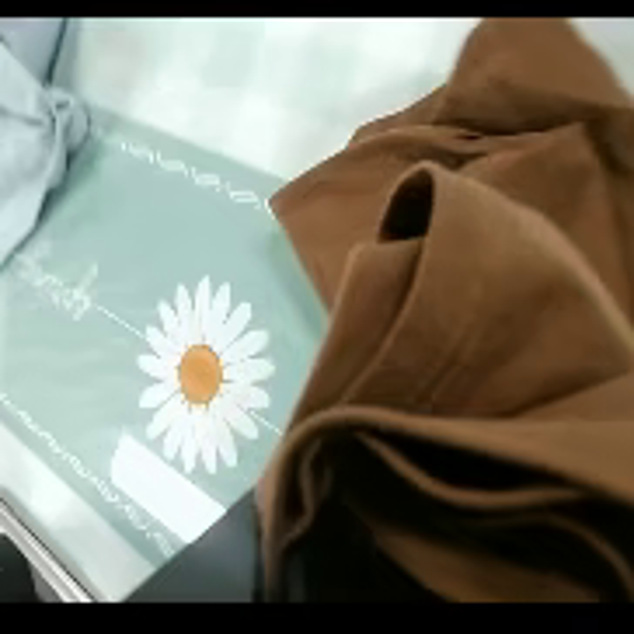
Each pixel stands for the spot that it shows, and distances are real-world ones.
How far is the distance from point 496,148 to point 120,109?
302mm

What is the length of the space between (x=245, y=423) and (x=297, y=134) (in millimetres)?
173

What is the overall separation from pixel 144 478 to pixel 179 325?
4.32 inches

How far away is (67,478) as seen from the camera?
590 mm

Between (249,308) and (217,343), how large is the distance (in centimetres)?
3.4

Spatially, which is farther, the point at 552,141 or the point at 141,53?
the point at 141,53

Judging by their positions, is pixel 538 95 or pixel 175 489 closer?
pixel 538 95

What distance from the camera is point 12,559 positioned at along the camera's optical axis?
57.6 cm

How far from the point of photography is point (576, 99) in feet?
1.173

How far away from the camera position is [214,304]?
501 mm

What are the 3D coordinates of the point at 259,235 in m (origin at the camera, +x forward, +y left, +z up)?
(0.480, 0.035, 0.049)

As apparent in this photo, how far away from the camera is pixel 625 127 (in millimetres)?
347

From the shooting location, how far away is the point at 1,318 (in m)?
0.654

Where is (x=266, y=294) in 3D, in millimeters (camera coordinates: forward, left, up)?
(474, 30, 13)

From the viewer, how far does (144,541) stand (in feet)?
1.748

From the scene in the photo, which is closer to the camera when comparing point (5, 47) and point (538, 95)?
point (538, 95)

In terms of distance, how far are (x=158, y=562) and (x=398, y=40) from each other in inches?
14.03

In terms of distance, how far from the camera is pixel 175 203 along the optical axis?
1.726 ft

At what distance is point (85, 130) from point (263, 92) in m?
0.176

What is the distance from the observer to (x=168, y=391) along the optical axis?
0.524 meters

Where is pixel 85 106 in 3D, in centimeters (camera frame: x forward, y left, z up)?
(59.2, 17.2, 15.7)
